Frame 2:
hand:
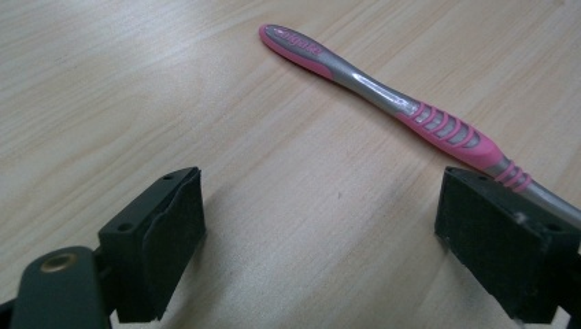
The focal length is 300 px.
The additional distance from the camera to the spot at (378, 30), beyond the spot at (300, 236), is five centimetres.
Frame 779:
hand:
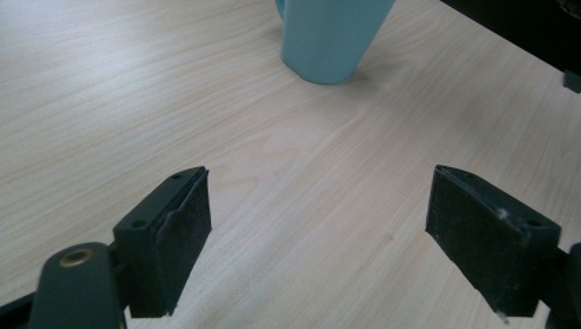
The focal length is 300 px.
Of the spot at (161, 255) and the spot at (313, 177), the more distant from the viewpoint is the spot at (313, 177).
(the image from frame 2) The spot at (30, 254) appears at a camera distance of ten centimetres.
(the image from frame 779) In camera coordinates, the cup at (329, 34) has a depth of twenty-two centimetres.
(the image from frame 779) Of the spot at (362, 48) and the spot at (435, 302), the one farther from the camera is the spot at (362, 48).
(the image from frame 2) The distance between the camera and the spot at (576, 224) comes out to ten centimetres.
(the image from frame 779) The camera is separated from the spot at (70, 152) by eighteen centimetres.
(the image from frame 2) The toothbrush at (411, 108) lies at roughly eleven centimetres from the camera.
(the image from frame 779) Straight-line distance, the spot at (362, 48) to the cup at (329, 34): four centimetres.
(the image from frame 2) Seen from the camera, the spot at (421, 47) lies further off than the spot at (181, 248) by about seven centimetres.
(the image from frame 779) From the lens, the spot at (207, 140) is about twenty-one centimetres away.
